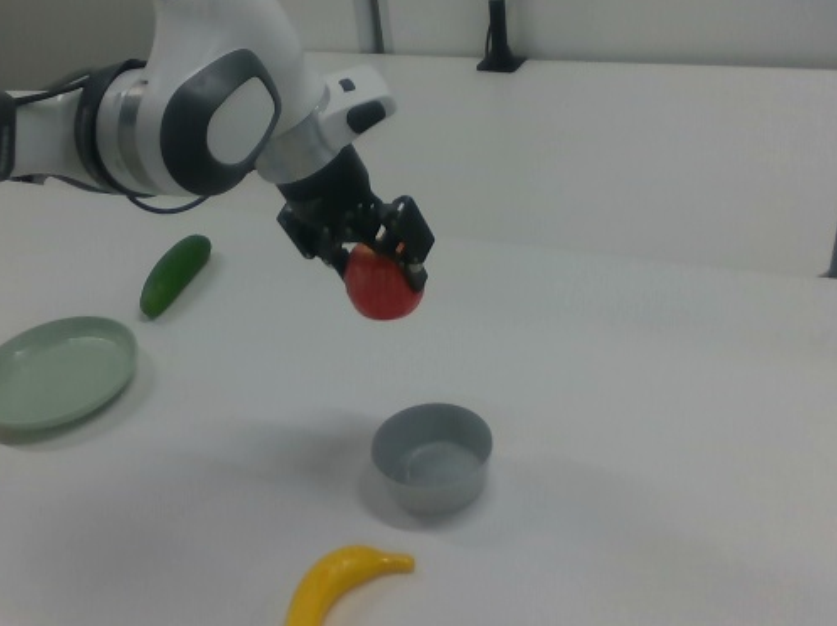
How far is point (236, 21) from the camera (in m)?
0.74
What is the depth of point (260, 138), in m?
0.74
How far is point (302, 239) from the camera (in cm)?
95.3
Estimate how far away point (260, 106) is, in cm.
74.2
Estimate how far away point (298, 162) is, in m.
0.82
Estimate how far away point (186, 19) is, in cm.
72.6
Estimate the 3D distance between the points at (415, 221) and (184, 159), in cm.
24.4
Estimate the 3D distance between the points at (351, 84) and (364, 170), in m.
0.08
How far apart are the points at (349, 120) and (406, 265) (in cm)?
15.5
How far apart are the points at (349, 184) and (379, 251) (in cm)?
7.7
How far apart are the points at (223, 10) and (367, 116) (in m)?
0.15
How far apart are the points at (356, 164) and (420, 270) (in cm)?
12.3
